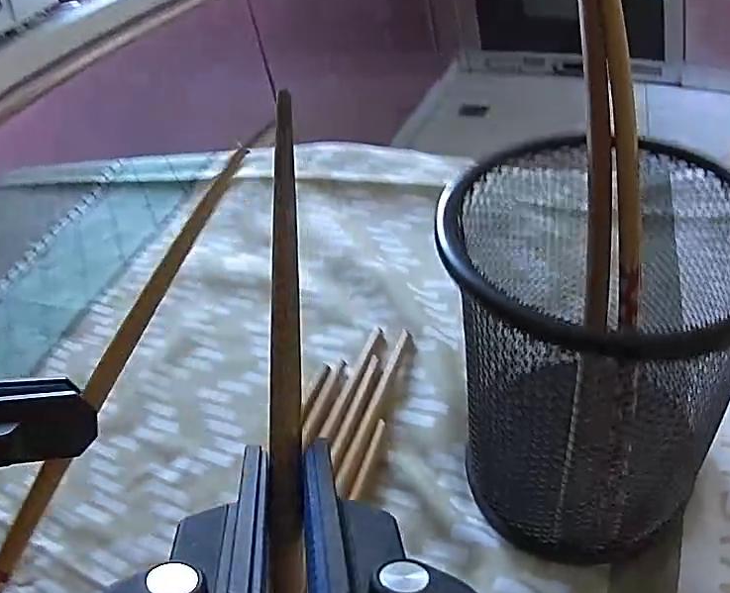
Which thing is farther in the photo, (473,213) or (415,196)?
(415,196)

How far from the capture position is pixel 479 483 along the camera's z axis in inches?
7.06

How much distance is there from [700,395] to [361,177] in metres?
0.247

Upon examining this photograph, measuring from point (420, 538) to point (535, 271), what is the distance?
0.087m

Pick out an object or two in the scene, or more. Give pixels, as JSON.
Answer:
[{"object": "dark chopstick", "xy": [283, 273]}]

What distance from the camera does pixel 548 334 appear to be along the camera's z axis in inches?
4.33

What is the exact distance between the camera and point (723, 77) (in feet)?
6.213

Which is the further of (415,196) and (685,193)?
(415,196)

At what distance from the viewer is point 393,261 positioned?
28.6 centimetres

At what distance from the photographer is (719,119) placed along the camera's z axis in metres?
1.774

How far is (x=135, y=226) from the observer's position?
1.166 ft

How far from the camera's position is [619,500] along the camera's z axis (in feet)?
0.465

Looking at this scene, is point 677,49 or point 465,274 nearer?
point 465,274

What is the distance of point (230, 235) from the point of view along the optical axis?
0.327 metres

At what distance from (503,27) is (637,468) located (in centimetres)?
235.1

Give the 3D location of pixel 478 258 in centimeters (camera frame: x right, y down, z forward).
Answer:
(3.0, -1.0, 15.5)

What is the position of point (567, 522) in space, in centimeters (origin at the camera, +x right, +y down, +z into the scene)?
(5.7, 6.0, 15.2)

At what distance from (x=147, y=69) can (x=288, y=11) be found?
46.2 cm
